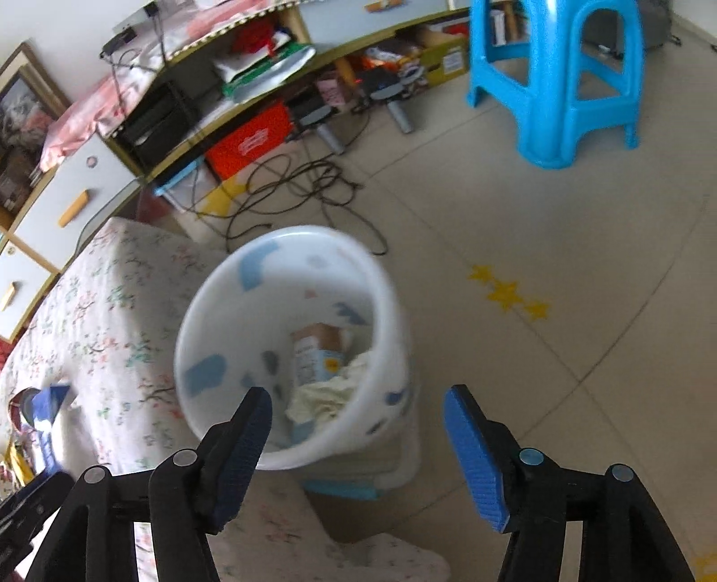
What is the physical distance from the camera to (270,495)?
0.735 feet

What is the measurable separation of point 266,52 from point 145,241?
56.3cm

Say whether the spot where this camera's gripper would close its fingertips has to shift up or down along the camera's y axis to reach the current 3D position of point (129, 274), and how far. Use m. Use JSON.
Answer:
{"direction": "up", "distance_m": 0.068}

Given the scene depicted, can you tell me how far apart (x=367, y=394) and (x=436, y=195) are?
1.618ft

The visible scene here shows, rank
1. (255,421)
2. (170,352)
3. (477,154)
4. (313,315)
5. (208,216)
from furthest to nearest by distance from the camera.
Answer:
(208,216), (477,154), (313,315), (170,352), (255,421)

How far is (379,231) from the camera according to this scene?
0.571 m

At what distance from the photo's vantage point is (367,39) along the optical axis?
1.929ft

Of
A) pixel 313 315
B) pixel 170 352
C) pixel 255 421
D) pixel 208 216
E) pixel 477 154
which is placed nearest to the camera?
pixel 255 421

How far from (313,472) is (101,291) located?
337 millimetres

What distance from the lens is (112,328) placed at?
25.7 cm

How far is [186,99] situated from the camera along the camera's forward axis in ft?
1.842

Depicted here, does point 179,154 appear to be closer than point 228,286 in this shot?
No

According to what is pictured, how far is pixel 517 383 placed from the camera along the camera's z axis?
39.2 cm

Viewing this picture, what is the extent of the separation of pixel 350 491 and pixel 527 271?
42.1 cm

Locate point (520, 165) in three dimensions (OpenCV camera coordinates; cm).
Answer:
(35.2, -29.1, 54.2)

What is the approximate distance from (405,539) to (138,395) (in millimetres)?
401

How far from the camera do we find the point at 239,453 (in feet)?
0.247

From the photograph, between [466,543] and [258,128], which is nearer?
[466,543]

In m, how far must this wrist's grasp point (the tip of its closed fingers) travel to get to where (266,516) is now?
0.164

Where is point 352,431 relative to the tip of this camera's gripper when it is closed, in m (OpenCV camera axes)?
(-0.003, 0.047, 0.057)

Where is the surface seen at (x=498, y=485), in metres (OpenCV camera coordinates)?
(0.036, 0.046, 0.060)

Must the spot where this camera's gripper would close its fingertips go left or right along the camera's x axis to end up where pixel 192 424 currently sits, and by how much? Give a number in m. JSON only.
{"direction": "left", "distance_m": 0.124}

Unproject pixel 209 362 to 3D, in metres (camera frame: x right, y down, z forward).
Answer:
(-0.130, 0.054, 0.248)

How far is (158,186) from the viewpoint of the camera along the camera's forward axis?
2.142 ft

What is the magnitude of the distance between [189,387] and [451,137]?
712 millimetres

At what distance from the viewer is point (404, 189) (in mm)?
596
